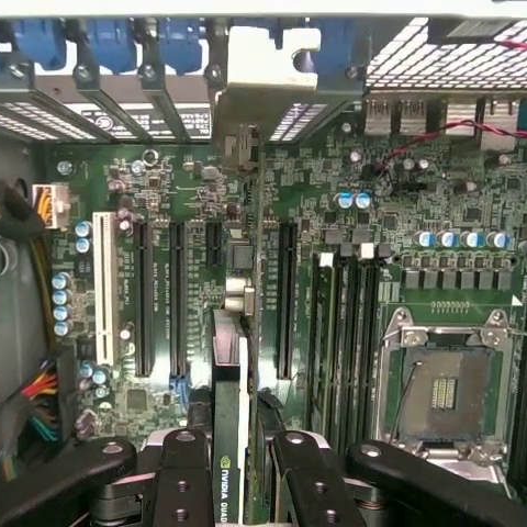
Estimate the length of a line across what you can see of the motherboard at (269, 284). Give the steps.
True size ≈ 27.5 cm
Edges: (52, 261), (525, 312)
Size in pixels = √((525 − 52)² + (312 − 261)²) = 476 px
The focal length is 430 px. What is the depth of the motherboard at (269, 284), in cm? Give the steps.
Depth = focal length × true size ÷ size in pixels = 430 × 27.5 ÷ 476 = 24.8 cm
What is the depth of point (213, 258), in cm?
24.3
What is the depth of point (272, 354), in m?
0.25
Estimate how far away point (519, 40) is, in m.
0.13
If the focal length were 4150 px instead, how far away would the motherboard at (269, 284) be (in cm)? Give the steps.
Depth = focal length × true size ÷ size in pixels = 4150 × 27.5 ÷ 476 = 239.8 cm
